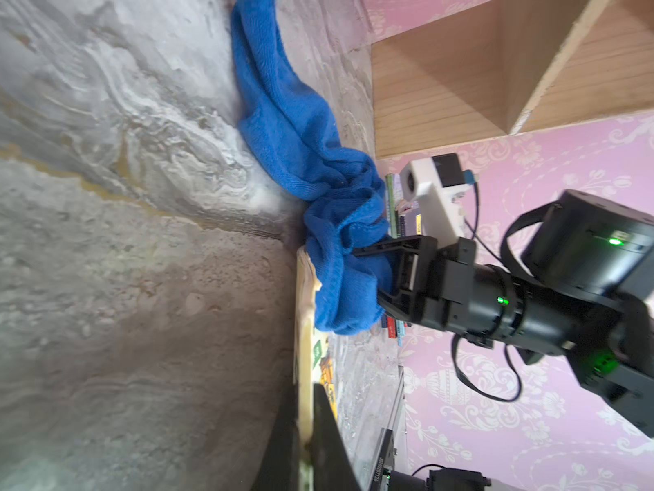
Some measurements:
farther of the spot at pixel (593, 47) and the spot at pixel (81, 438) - the spot at pixel (593, 47)
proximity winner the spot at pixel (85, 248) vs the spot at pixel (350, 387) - the spot at pixel (85, 248)
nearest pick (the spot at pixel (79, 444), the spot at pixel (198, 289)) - the spot at pixel (79, 444)
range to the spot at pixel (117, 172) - 96 millimeters
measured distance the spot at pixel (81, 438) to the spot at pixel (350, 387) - 297 millimeters
